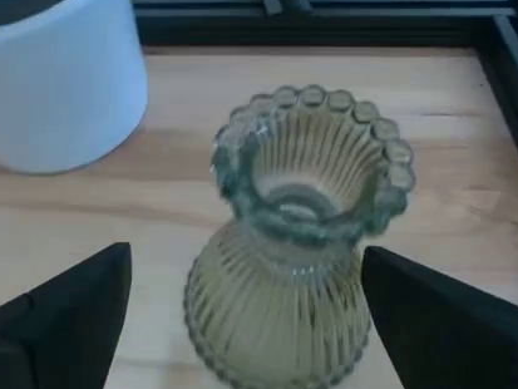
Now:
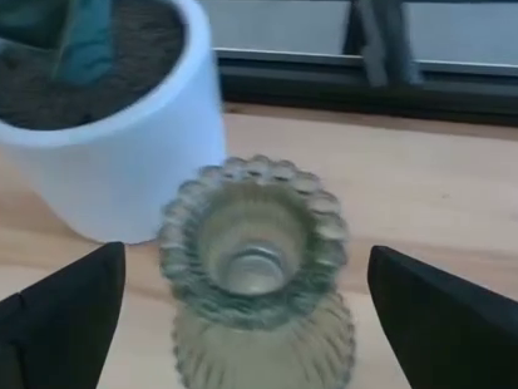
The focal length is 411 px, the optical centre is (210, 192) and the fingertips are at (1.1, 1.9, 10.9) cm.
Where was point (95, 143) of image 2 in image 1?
[18, 41]
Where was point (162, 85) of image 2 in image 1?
out of view
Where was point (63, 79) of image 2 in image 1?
out of view
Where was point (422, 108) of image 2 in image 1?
[312, 37]
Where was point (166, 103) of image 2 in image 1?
[87, 2]
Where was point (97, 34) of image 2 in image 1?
out of view
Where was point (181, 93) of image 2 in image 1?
out of view
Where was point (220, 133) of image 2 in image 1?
[142, 68]
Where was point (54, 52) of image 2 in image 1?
out of view
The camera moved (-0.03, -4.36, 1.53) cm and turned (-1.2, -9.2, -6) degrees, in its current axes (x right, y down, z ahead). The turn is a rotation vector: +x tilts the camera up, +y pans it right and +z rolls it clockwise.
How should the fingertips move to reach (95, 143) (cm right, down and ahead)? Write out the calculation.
In image 1: (18, 41)
Lens distortion: small
Without the rotation = (18, 41) rotated by (1.2, 9.2, 6) degrees = (108, 25)
Shift in y = 25 - 143 = -118 px
Pixels from centre = 25 - 192 = -167 px
Depth = (focal length * move down - pixels from centre * move ahead) / shift = (411 * (-4.36) - (-167) * 1.53) / (-118) = (-1791.96 - (-255.51)) / (-118) = -1536.45 / (-118) = 13.0 cm
Right of the camera = (x - centre x) * depth / focal length = (95 - 210) * 13.0 / 411 = -3.6 cm
Down from the camera = (y - centre y) * depth / focal length = (143 - 192) * 13.0 / 411 = -1.5 cm
Offset = (right, down, depth) - fingertips = (-3.6, -1.5, 13.0) - (1.1, 1.9, 10.9) = (-4.7, -3.4, 2.1) cm
Is that point where the fingertips would close? no
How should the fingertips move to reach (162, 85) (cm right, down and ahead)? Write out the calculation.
In image 1: out of view, so can't triangulate
Depth: about 13.5 cm
Right of the camera = (x - centre x) * depth / focal length = (162 - 210) * 13.5 / 411 = -1.6 cm
Down from the camera = (y - centre y) * depth / focal length = (85 - 192) * 13.5 / 411 = -3.5 cm
Offset = (right, down, depth) - fingertips = (-1.6, -3.5, 13.5) - (1.1, 1.9, 10.9) = (-2.7, -5.4, 2.6) cm
Is that point where the fingertips would close? no
